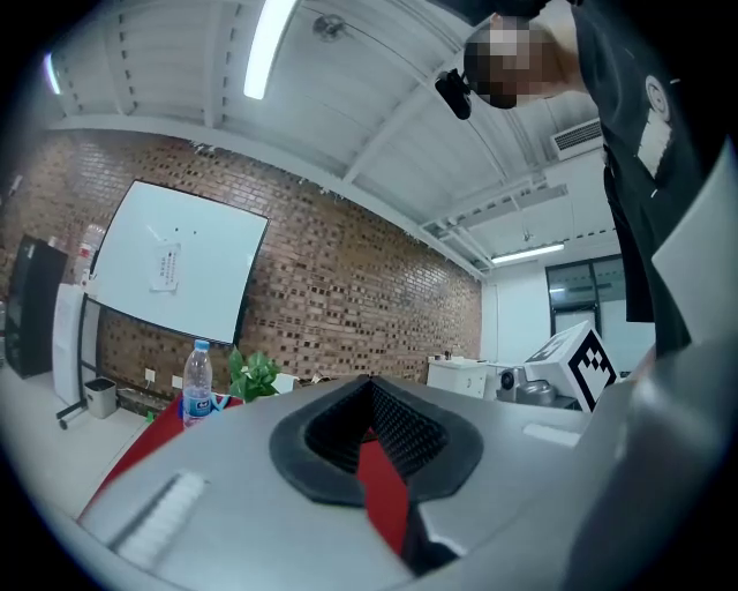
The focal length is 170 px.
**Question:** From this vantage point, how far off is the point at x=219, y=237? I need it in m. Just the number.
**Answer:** 0.90

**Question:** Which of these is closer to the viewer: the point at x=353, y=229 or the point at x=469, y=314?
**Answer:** point at x=353, y=229

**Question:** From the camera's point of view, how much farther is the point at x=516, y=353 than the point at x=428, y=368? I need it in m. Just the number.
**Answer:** 0.40

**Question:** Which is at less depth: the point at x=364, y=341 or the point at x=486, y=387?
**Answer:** point at x=364, y=341

